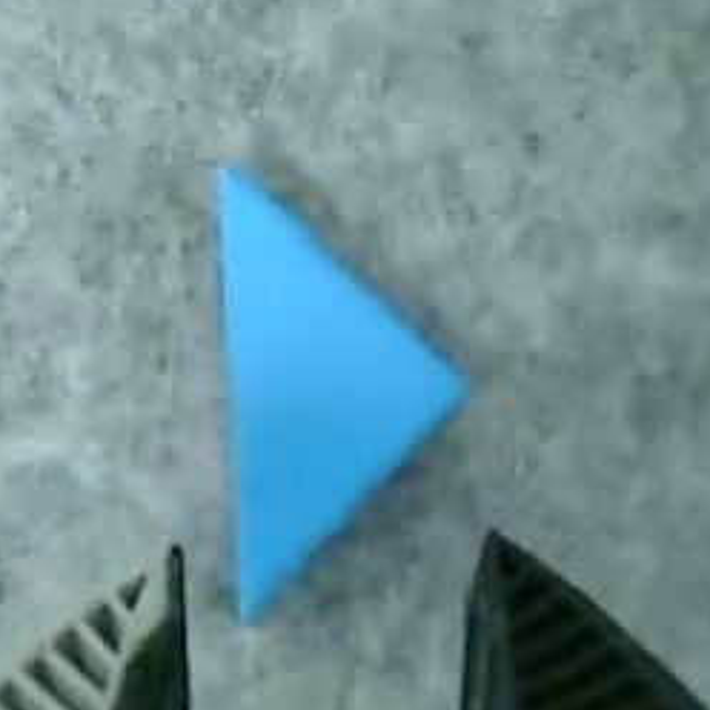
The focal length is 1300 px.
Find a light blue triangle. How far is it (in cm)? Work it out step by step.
Pixel: (316, 387)
Edge pixels: (229, 392), (463, 380)
Size in pixels = √((463 − 229)² + (392 − 380)²) = 234 px
True size ≈ 2.3 cm
Distance from the camera = focal length × true size / size in pixels = 1300 × 2.3 / 234 = 12.8 cm
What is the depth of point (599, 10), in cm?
13.5
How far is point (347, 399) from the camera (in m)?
0.129
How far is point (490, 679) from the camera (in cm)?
10.9
